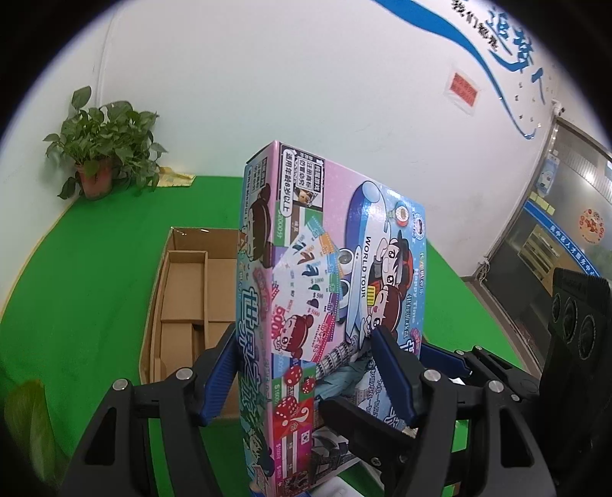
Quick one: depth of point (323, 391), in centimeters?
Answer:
approx. 9.9 cm
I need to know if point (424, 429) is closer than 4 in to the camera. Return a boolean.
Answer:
true
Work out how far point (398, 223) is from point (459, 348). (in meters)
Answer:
approx. 0.517 m
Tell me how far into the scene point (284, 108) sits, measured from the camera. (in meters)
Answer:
approx. 0.761 m
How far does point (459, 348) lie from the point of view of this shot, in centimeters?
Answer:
approx. 46.7 cm
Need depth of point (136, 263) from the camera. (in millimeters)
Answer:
approx. 424 mm
